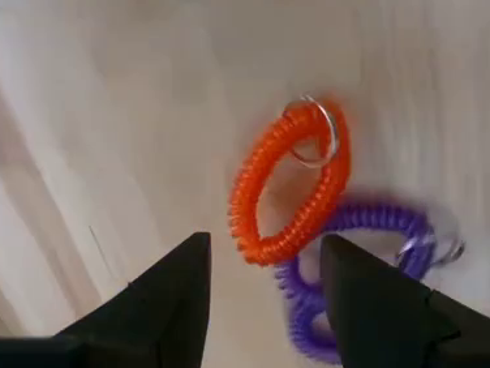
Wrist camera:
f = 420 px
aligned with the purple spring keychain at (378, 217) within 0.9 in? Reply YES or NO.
NO.

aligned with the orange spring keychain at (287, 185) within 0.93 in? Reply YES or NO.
YES.

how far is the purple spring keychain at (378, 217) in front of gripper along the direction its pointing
4 cm ahead.

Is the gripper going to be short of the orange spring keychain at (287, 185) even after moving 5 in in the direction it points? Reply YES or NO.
NO.

